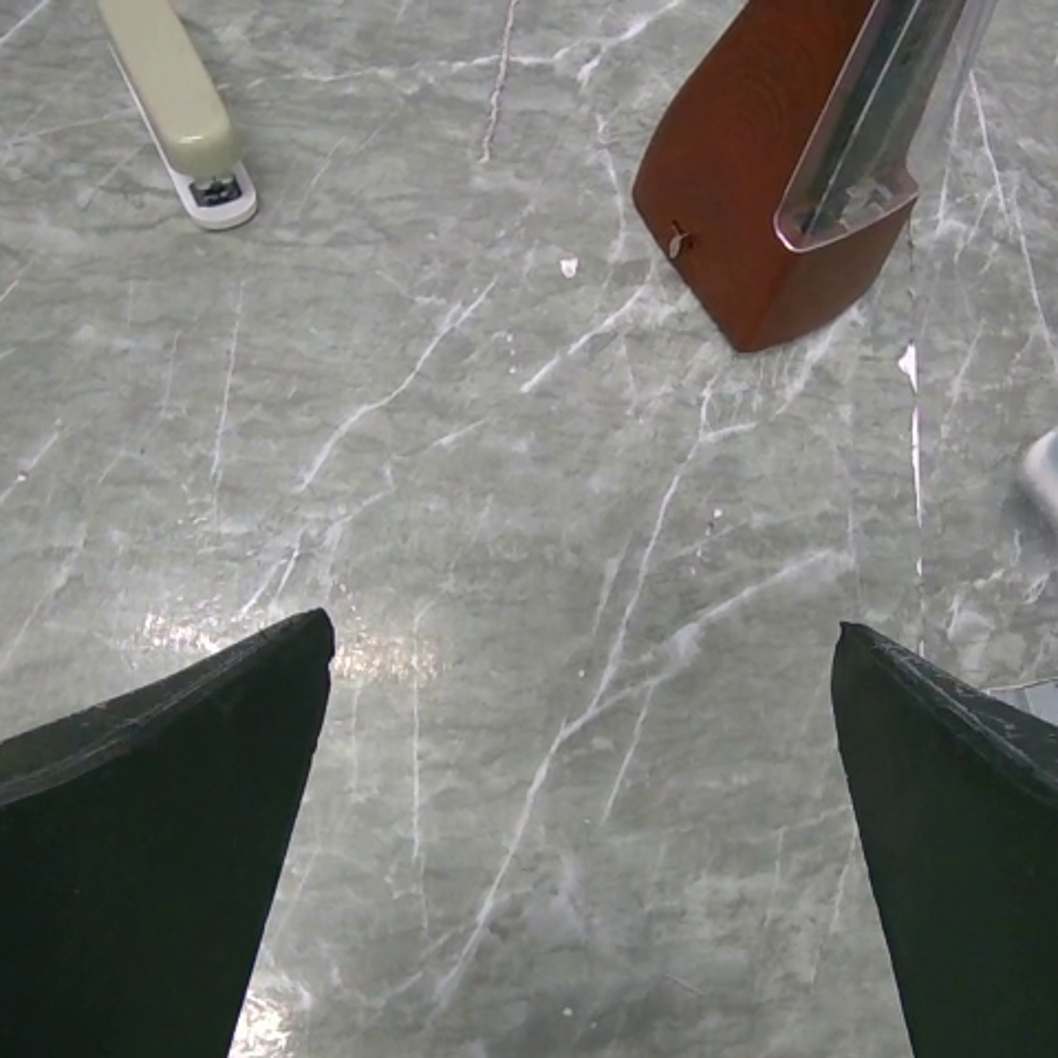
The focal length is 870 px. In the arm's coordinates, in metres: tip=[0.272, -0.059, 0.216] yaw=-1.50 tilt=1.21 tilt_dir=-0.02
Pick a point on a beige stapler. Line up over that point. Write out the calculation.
Beige stapler: at (168, 82)
Going straight down, the gripper lands at: (472, 738)
Error right in the image ≈ -0.139 m
Error up in the image ≈ 0.240 m
Image right, in the arm's axes = (cos(yaw), sin(yaw)) = (cos(-1.50), sin(-1.50)) = (0.071, -0.997)
Image up, in the arm's axes = (-sin(yaw), cos(yaw)) = (0.997, 0.071)
Move = error right × image right + error up × image up = -0.139 × (0.071, -0.997) + 0.240 × (0.997, 0.071) = (0.229, 0.156) m
New position = tip + move = (0.272, -0.059) + (0.229, 0.156) = (0.501, 0.097) m
Distance to move = √(0.229² + 0.156²) = 0.277 m
Lined up before moving (within 0.02 m)? 0.277 ≥ 0.02, so no
